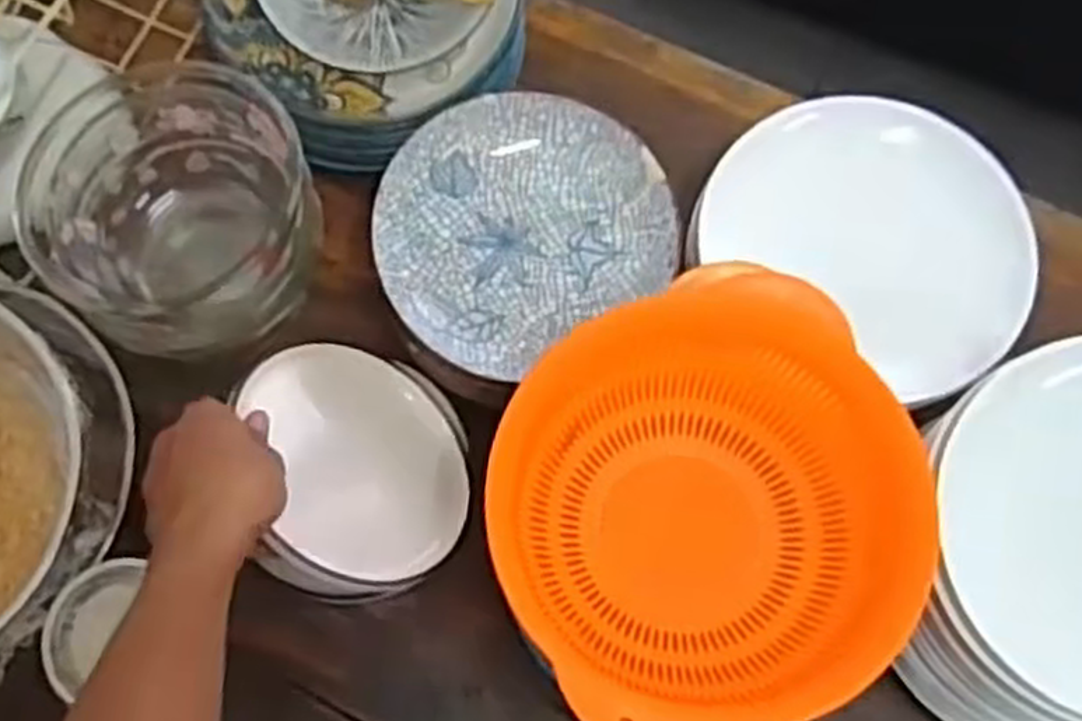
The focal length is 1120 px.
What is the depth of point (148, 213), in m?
0.666
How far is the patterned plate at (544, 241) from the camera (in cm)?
75.4
